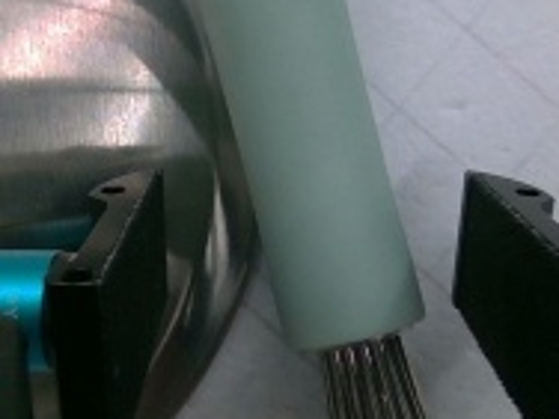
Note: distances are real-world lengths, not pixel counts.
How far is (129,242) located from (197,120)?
4.3 centimetres

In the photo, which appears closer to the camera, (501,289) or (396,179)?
(501,289)

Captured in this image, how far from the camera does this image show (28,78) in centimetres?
11.7

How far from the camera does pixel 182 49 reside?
0.118 m

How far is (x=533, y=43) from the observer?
120 millimetres

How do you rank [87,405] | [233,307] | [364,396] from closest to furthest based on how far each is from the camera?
[87,405] < [364,396] < [233,307]

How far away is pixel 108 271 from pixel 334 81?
1.87 inches

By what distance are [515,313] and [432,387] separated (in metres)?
0.043

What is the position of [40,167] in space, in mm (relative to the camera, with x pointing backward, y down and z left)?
(-115, -8, 44)

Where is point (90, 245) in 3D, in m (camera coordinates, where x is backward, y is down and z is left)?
(-0.076, 0.004, 0.022)

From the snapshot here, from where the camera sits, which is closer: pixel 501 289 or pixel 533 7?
pixel 501 289

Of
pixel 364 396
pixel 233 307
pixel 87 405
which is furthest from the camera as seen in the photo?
pixel 233 307

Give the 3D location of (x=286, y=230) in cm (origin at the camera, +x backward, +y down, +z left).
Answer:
(-10.0, 0.3, -0.1)

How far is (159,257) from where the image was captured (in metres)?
0.093

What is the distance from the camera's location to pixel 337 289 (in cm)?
9.8

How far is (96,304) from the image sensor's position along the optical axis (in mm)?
69

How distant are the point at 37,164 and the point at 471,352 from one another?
0.086m

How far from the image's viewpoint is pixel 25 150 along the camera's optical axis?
0.116m

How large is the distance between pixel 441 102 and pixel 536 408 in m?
0.061

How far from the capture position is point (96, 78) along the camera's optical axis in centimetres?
11.7

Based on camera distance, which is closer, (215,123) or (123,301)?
(123,301)

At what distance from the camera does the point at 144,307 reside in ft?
0.280

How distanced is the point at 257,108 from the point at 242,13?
0.015m
